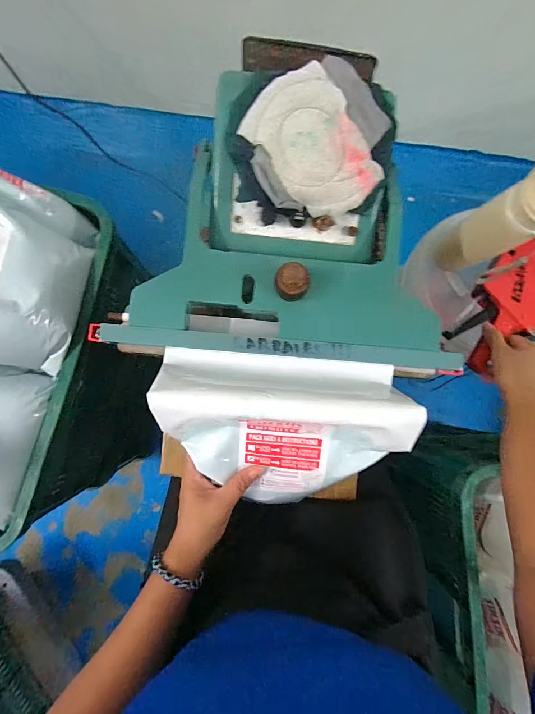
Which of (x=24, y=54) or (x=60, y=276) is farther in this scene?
(x=24, y=54)

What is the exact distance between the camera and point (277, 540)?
1.457 ft

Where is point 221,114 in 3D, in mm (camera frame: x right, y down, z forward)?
(-43, -229, 314)

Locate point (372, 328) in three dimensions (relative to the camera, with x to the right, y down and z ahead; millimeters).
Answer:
(104, -29, 330)

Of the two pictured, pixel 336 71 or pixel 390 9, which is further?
pixel 390 9

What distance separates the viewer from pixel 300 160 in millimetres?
305

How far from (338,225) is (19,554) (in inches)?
46.64

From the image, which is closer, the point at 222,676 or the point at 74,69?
the point at 222,676

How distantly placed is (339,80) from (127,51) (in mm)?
998

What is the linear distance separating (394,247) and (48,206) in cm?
45.7

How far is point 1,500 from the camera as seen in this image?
44.1 centimetres

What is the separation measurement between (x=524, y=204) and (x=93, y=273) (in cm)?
56.2

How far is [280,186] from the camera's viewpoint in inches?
12.21

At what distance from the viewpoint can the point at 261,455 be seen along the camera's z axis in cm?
36.3

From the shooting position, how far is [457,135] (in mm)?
1247

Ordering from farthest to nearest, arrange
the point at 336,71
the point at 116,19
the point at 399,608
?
1. the point at 116,19
2. the point at 399,608
3. the point at 336,71

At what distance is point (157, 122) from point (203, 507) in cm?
122.8

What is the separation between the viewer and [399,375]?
1.289ft

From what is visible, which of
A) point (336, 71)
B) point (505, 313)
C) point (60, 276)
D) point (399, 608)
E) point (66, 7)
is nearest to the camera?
point (336, 71)

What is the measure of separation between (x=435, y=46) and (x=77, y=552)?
1961 mm

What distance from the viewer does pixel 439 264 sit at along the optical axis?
55.6 cm

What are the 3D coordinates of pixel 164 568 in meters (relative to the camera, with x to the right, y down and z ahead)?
(-0.103, 0.211, 0.332)

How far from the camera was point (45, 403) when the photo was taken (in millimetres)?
464
